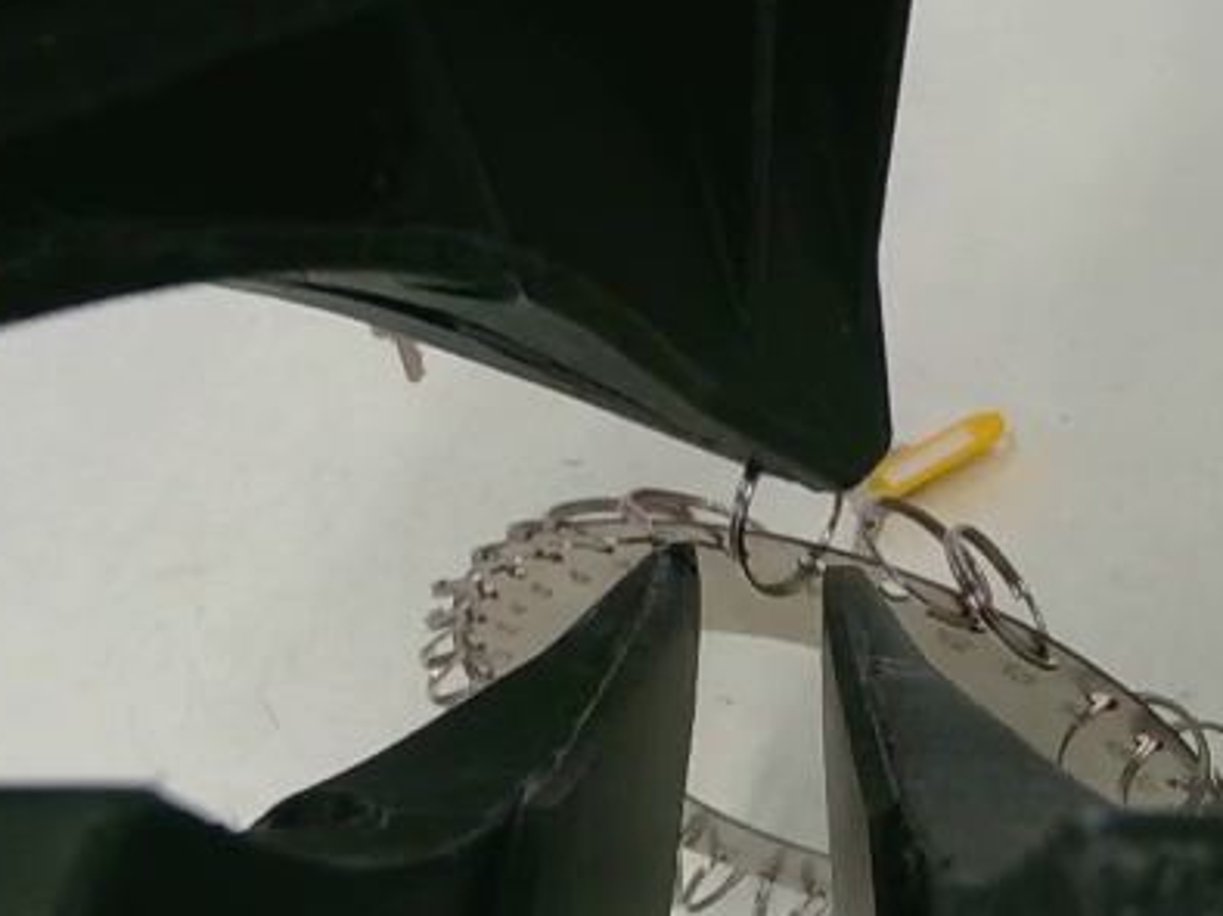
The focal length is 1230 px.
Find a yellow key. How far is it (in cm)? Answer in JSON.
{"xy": [929, 461], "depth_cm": 38.5}
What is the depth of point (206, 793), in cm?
39.1
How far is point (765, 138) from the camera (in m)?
0.12
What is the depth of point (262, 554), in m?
0.45
